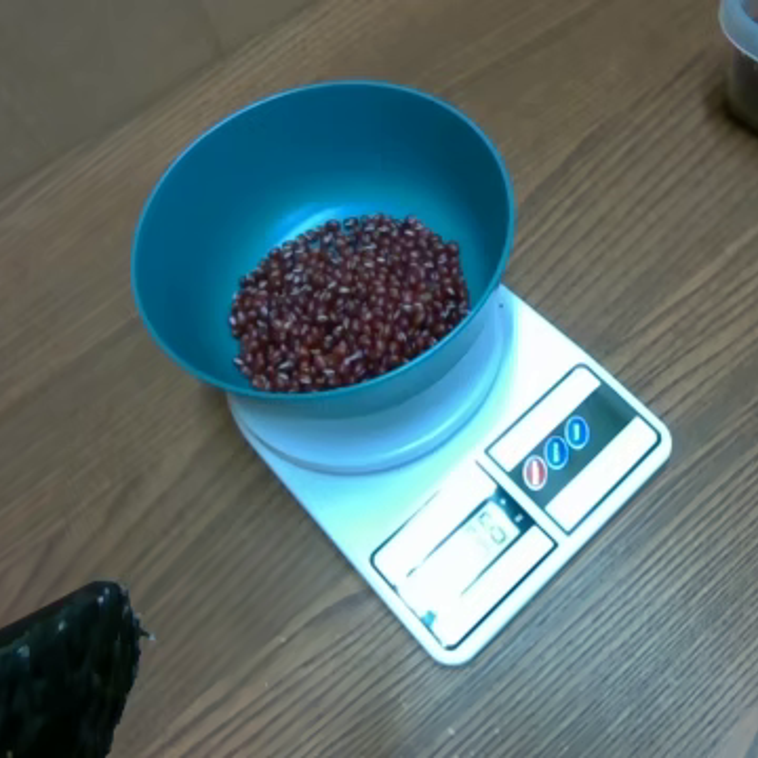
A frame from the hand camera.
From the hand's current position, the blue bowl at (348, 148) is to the left.
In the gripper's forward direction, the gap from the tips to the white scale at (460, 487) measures 0.195m.
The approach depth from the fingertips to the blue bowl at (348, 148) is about 0.300m.
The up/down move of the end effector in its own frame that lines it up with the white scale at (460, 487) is 0.114m down.
